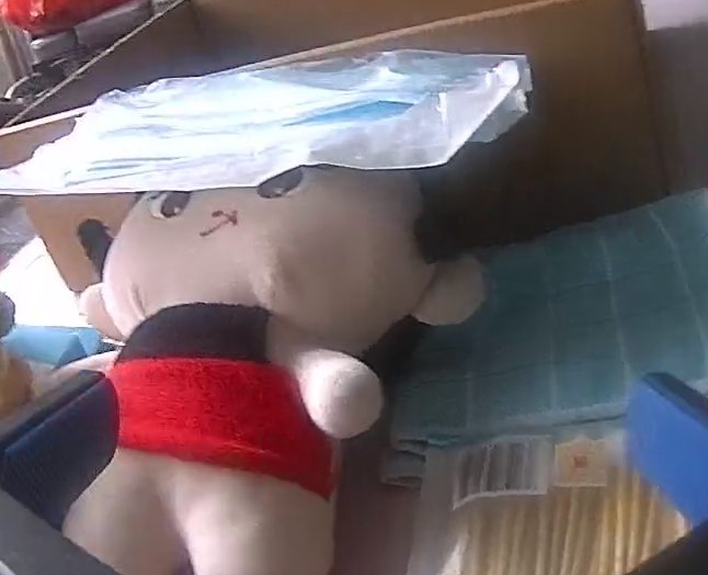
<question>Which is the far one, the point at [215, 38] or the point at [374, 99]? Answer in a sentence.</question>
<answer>My answer is the point at [215, 38].</answer>
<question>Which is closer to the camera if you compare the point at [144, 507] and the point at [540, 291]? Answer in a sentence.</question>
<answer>That would be the point at [144, 507].</answer>
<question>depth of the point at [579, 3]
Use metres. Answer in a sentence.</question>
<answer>I'd say 0.309 m.</answer>
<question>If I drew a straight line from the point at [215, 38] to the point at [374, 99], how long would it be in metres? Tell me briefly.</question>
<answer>Around 0.386 m, point to point.</answer>
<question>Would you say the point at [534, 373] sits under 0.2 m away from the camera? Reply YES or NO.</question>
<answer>NO</answer>
